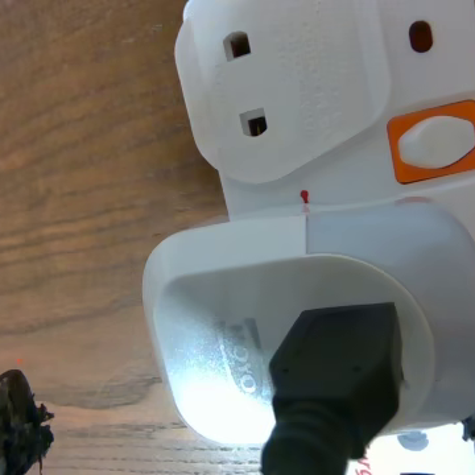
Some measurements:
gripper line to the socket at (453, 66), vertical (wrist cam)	Up 7 centimeters.
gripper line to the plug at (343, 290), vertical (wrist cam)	Up 3 centimeters.
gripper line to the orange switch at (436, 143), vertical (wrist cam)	Up 5 centimeters.
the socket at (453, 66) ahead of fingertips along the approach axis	3 centimeters.
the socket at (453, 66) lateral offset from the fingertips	Right 5 centimeters.
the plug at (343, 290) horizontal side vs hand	Right.
